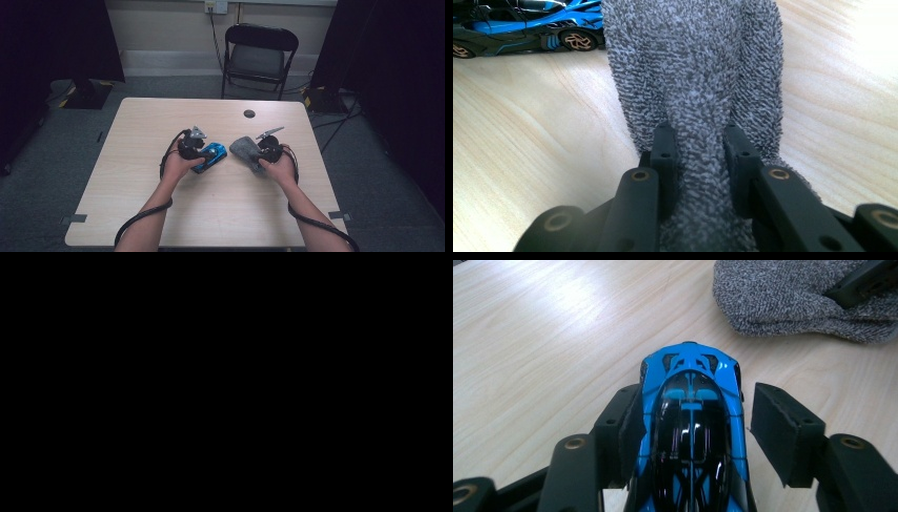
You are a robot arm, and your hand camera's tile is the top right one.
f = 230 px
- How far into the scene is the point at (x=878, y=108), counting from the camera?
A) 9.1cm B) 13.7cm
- B)
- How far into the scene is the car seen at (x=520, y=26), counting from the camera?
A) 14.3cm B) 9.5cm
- A)
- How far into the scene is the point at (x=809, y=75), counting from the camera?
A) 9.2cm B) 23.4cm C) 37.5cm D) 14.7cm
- D)
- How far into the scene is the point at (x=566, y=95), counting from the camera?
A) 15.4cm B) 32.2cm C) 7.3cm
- A)
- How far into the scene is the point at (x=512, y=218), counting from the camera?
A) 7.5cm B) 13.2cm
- B)
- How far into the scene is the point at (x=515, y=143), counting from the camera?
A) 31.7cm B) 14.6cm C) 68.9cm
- B)
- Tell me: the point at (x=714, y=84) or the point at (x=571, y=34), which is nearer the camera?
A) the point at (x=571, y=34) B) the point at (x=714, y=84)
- B)
